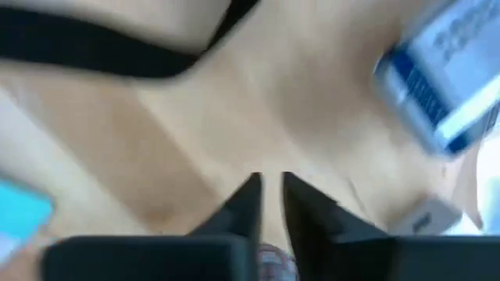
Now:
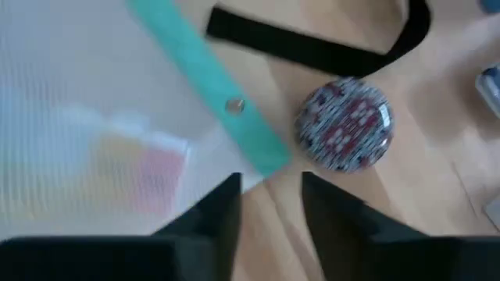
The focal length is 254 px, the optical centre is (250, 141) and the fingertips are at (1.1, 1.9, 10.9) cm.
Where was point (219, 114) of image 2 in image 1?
out of view
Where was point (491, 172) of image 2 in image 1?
[405, 184]
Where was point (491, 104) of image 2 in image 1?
[394, 112]
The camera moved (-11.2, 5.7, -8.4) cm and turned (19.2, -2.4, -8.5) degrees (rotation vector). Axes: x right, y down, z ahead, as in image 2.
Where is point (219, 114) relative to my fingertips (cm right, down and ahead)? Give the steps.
Same point in image 1: out of view, so can't triangulate
Estimated depth ≈ 19.4 cm
Right of the camera = (x − centre x) × depth ÷ focal length = (219 − 250) × 19.4 ÷ 254 = -2.4 cm
Down from the camera = (y − centre y) × depth ÷ focal length = (114 − 141) × 19.4 ÷ 254 = -2.1 cm
Offset = (right, down, depth) − fingertips = (-2.4, -2.1, 19.4) − (1.1, 1.9, 10.9) = (-3.5, -4.0, 8.5) cm
Would the fingertips close on that exact spot? no
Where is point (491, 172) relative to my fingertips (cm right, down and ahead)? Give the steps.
Same point in image 1: (405, 184)
Lens distortion: small
Corrected for the turn = (405, 184) rotated by (-19.2, 2.4, 8.5) degrees = (428, 312)
Parallax in y = 312 − 172 = 140 px
Pixels from centre = 312 − 141 = 171 px
Depth = (focal length × move down − pixels from centre × move ahead) ÷ parallax = (254 × 5.7 − 171 × (-8.4)) ÷ 140 = (1447.8 − (-1436.4)) ÷ 140 = 2884.2 ÷ 140 = 20.6 cm
Right of the camera ≈ 19.9 cm
Down from the camera ≈ 2.5 cm
Offset = (right, down, depth) − fingertips = (19.9, 2.5, 20.6) − (1.1, 1.9, 10.9) = (18.8, 0.6, 9.7) cm
Would the fingertips close on that exact spot? no
